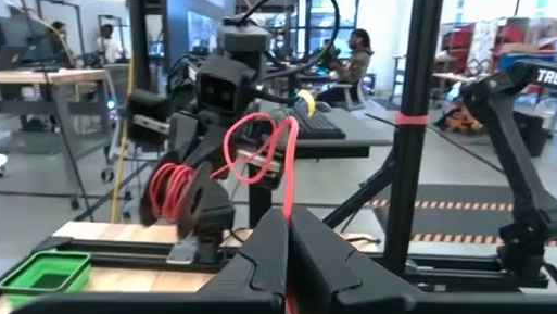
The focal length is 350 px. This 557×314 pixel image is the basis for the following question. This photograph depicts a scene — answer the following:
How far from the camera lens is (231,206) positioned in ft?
2.267

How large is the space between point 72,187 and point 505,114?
3067 millimetres

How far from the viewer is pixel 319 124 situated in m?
1.137

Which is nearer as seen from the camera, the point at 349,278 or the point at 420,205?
the point at 349,278

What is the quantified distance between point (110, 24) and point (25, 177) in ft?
7.709

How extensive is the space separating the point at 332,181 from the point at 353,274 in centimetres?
323.2

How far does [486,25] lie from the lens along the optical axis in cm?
496.9

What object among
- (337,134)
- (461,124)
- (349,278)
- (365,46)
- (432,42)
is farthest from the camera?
(461,124)

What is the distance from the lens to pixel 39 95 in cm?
304.6

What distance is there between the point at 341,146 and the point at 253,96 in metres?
0.717

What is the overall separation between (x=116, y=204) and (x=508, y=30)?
537.2cm

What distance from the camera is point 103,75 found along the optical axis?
2.638 meters

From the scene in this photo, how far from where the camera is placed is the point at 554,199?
0.663 metres

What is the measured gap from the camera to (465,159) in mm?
3890

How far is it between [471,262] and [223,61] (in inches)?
25.85

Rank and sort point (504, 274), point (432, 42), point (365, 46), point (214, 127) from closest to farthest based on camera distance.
point (214, 127), point (432, 42), point (504, 274), point (365, 46)

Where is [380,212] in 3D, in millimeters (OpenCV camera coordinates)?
(743, 406, 2620)

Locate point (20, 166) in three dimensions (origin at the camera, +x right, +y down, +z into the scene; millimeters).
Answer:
(-2599, 97, 3351)

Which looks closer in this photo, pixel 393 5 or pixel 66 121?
pixel 66 121

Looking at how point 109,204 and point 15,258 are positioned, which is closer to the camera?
point 15,258

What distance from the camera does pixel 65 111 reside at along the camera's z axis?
8.090ft

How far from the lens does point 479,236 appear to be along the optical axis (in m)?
2.263

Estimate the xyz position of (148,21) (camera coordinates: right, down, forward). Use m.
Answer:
(-0.385, -0.401, 1.019)
